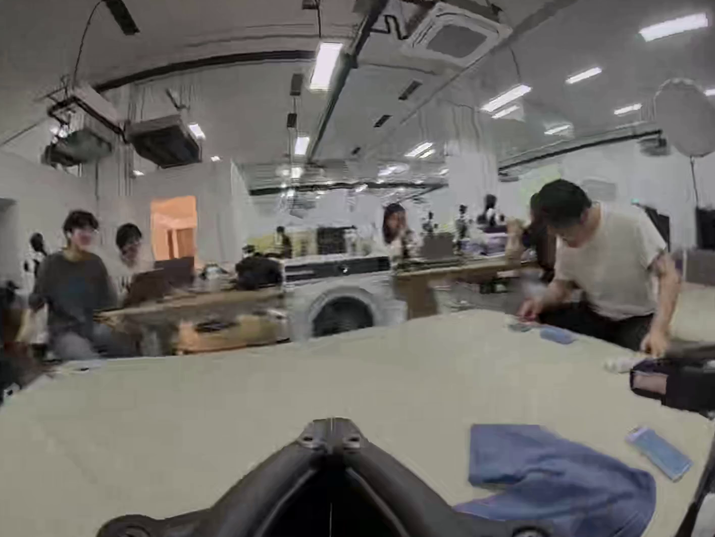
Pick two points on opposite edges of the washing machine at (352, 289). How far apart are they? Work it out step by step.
True size ~ 57.6 cm
Edge pixels: (287, 301), (392, 283)
Apparent size = sqrt((392 - 287)**2 + (301 - 283)**2) = 107 px
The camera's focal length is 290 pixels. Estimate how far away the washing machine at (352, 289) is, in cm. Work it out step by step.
Distance = focal length * true size / apparent size = 290 * 57.6 / 107 = 156.1 cm
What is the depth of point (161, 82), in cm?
474.7
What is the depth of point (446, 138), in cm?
612.2
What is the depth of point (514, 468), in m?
0.318
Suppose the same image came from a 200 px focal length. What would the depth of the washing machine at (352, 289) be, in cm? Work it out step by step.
Distance = focal length * true size / apparent size = 200 * 57.6 / 107 = 107.7 cm
